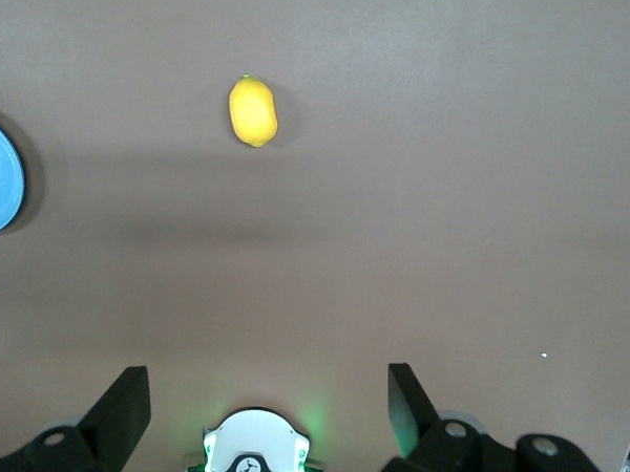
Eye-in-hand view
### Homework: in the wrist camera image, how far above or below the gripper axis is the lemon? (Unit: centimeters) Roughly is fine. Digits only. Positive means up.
17

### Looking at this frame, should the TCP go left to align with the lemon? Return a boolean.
true

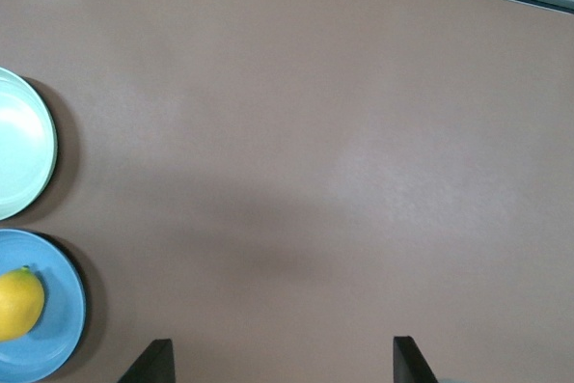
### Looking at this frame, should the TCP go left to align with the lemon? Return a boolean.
true

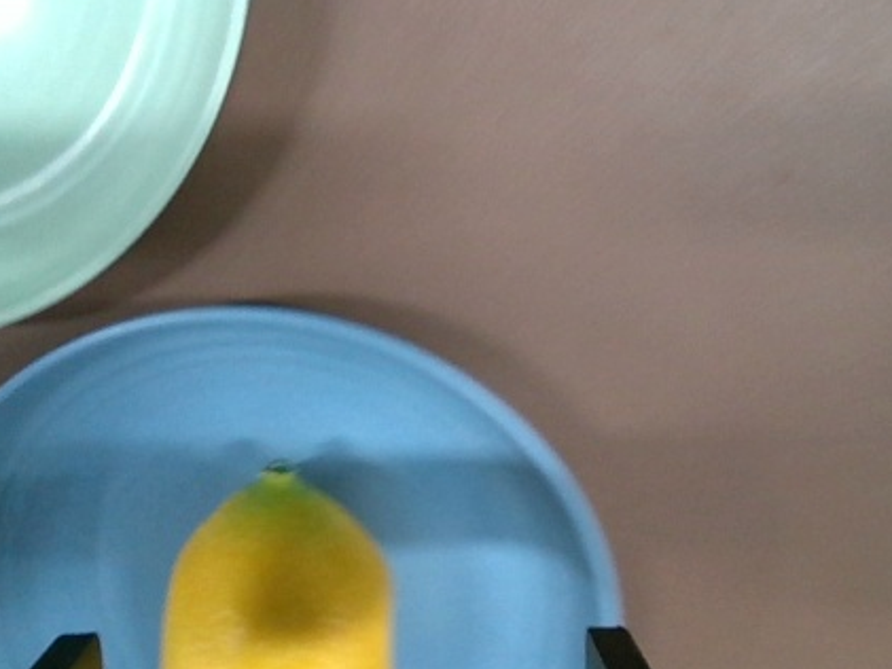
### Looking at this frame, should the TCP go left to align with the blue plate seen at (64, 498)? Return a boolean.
true

